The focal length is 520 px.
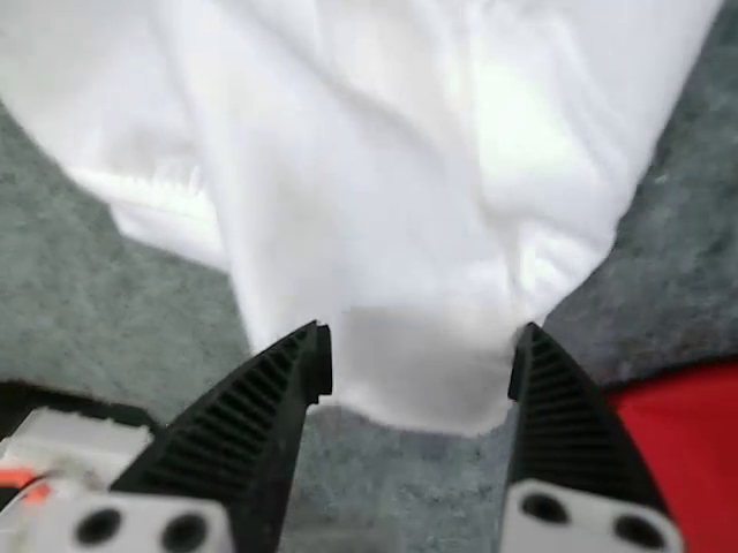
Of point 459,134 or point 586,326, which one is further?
point 586,326

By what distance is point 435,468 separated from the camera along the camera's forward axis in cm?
20.3

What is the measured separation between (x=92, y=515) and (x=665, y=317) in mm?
138

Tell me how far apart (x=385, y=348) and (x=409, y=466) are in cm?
7.0

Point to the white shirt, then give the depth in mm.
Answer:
[382,173], 128 mm

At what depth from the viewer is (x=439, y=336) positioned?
0.497 feet

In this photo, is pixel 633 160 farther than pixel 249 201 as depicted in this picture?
No

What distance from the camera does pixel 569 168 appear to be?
115mm

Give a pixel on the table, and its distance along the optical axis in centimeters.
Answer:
[104,264], 16.8 centimeters

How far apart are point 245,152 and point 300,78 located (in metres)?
0.02

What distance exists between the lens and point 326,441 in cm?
20.5

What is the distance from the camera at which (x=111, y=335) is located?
0.19m

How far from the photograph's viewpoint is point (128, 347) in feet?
0.62

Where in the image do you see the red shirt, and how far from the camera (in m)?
(679,416), 0.149 m

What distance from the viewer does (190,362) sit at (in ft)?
0.62

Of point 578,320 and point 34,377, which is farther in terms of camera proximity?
point 34,377

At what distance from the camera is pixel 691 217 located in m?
0.12

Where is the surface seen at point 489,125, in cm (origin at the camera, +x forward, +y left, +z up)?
(11.6, -2.8, 3.2)

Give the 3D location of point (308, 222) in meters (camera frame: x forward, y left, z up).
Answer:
(0.140, 0.014, 0.013)

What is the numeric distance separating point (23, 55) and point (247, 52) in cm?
5.7
